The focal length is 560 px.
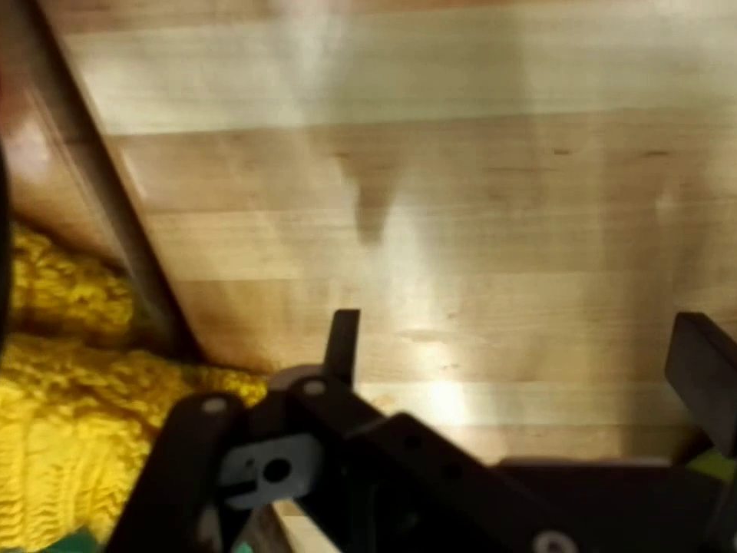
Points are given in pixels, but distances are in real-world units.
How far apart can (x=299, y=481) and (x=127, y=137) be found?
0.340 feet

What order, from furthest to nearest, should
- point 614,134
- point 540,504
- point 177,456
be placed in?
point 614,134 > point 177,456 > point 540,504

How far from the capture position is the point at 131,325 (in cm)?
18.8

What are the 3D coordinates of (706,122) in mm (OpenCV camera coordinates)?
(85, -39, 135)

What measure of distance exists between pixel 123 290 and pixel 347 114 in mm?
93

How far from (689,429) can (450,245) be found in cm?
13.3

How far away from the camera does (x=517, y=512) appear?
7.2 cm

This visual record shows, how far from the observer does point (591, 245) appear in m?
0.164

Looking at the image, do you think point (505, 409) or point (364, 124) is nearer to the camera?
point (364, 124)

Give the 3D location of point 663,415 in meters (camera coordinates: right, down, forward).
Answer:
(0.115, 0.055, 0.211)

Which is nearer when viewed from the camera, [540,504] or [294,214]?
[540,504]

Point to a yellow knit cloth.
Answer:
(38, 430)

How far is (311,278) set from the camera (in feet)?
0.608

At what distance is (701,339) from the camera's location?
5.37 inches

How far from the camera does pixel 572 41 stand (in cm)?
12.8

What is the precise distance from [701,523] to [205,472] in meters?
0.076

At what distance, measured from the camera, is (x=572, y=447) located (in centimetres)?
23.1

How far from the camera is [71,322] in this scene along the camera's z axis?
0.587 feet
